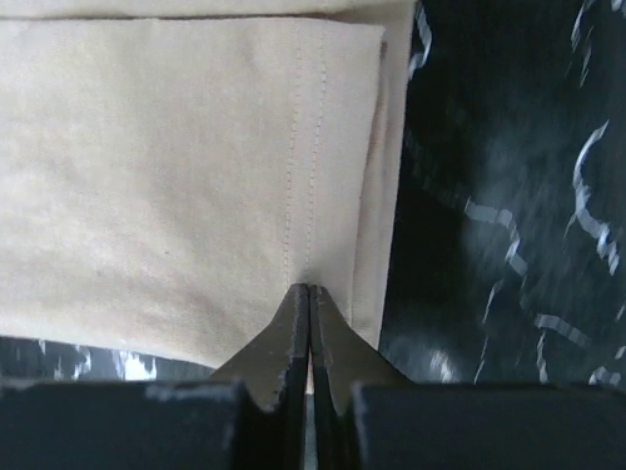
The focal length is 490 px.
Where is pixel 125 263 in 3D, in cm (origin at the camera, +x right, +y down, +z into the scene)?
(-5.9, 0.9, 15.5)

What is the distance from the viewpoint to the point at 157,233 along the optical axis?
15.0 centimetres

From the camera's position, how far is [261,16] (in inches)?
5.15

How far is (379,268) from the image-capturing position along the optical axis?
144 millimetres

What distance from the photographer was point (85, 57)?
0.140 m

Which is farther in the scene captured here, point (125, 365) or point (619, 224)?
point (125, 365)

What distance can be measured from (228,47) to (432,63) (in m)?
0.055

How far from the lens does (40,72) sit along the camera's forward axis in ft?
0.469

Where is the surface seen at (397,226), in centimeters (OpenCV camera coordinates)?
(2.5, -0.3, 14.4)

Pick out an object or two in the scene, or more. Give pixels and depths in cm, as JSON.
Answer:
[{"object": "tan t-shirt", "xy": [134, 129], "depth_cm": 14.3}]

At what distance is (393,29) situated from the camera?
12.7cm

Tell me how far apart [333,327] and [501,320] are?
65 millimetres

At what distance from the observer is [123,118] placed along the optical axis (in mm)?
143

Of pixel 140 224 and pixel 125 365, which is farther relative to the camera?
pixel 125 365

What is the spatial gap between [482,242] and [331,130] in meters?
0.054

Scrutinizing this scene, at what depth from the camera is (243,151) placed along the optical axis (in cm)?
13.9

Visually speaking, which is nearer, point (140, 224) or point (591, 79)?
point (591, 79)

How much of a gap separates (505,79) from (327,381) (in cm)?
9.5
